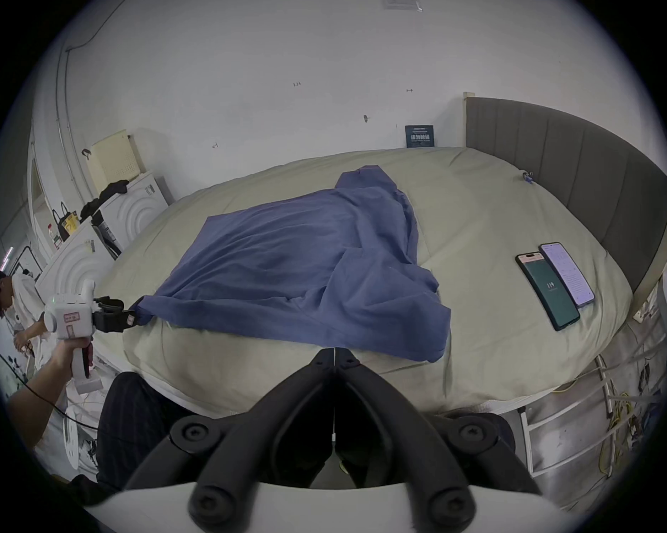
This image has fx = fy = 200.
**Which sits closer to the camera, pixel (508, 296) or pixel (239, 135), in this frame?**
Pixel (508, 296).

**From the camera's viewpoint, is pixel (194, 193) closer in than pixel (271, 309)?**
No.

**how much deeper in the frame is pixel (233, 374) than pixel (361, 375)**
15.6 centimetres.

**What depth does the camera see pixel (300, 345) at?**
25.6 centimetres.

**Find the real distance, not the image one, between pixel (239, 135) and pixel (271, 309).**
125.1 centimetres.

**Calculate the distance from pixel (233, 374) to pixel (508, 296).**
42.4 centimetres.

